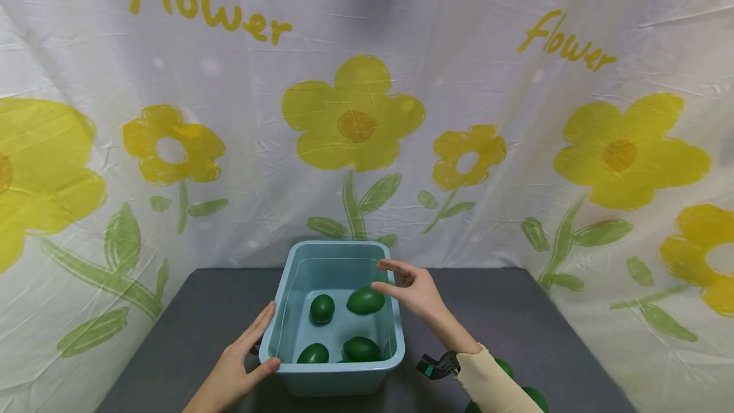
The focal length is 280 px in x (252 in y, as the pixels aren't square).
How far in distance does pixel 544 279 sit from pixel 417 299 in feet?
1.82

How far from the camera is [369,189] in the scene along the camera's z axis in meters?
0.66

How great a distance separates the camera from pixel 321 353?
552 millimetres

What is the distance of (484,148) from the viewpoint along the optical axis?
0.62 meters

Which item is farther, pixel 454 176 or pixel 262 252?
pixel 262 252

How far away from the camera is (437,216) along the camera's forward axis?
73.1 centimetres

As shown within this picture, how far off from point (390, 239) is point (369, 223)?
81 millimetres

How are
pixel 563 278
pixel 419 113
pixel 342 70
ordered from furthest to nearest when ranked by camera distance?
pixel 563 278
pixel 419 113
pixel 342 70

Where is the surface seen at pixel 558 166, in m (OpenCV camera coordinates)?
(0.457, -0.110, 0.681)

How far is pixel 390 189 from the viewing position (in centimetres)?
67.7

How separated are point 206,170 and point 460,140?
0.54 meters

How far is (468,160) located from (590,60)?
0.30 m

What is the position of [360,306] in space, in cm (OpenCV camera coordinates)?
(-2.4, 21.3, 53.6)

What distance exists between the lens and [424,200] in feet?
2.26

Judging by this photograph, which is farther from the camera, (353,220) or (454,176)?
(353,220)

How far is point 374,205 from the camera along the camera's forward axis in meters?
0.70

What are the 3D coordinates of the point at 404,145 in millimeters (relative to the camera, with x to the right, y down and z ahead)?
(68, -148, 598)

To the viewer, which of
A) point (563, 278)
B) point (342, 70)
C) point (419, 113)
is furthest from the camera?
point (563, 278)

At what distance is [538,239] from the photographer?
771 millimetres

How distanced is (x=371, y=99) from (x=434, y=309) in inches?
16.52

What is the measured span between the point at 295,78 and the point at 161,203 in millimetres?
412

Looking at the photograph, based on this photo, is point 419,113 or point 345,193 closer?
point 419,113

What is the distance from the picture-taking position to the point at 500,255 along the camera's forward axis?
33.80 inches
